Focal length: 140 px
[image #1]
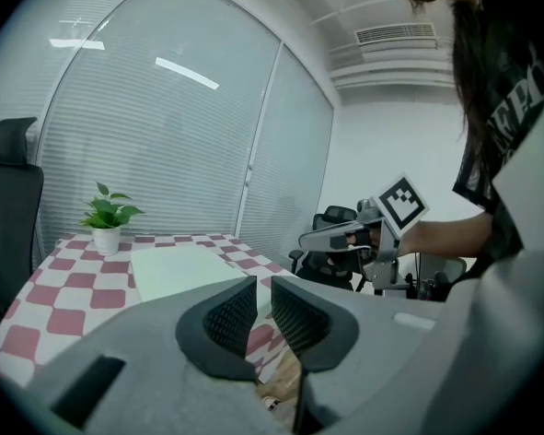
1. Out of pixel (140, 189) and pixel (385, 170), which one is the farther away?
pixel (385, 170)
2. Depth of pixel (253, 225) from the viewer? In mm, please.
991
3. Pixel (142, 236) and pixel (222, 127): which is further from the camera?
pixel (222, 127)
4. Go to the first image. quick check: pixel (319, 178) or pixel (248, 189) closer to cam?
pixel (248, 189)
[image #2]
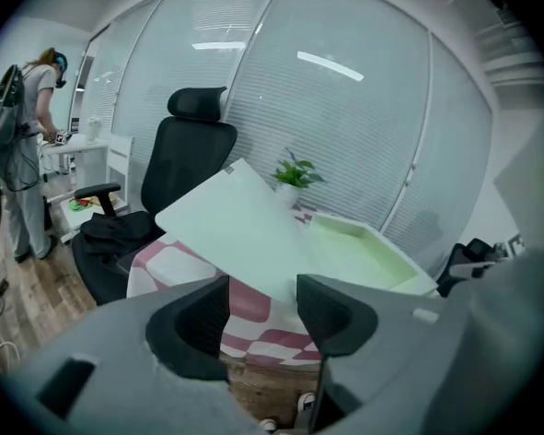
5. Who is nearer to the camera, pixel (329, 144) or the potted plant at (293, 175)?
potted plant at (293, 175)
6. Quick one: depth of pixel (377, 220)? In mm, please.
745
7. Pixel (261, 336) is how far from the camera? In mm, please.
186
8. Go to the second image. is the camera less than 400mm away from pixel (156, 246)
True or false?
True.
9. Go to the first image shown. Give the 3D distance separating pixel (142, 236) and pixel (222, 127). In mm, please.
681
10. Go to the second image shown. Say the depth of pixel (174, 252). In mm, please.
186
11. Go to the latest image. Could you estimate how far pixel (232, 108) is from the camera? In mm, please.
579
